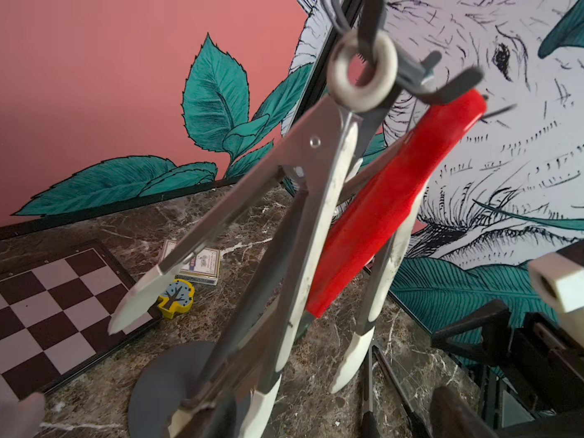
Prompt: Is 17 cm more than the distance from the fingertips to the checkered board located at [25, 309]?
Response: no

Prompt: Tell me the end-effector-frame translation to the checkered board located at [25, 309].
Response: left: 33.4 cm, down: 11.3 cm, forward: 17.9 cm

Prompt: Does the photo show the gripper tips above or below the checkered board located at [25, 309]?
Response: below

